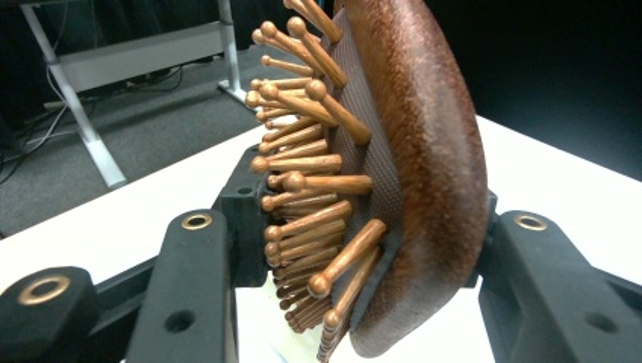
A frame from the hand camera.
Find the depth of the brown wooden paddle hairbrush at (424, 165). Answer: 59 mm
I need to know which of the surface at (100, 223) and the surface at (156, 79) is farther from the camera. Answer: the surface at (156, 79)
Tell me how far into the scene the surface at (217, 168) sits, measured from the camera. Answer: 426 mm
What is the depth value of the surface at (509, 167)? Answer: 426 mm
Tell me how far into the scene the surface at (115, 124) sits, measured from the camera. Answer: 1578 mm
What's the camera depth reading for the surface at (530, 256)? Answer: 64 mm
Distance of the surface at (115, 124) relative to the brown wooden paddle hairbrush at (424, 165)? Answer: 1845 mm
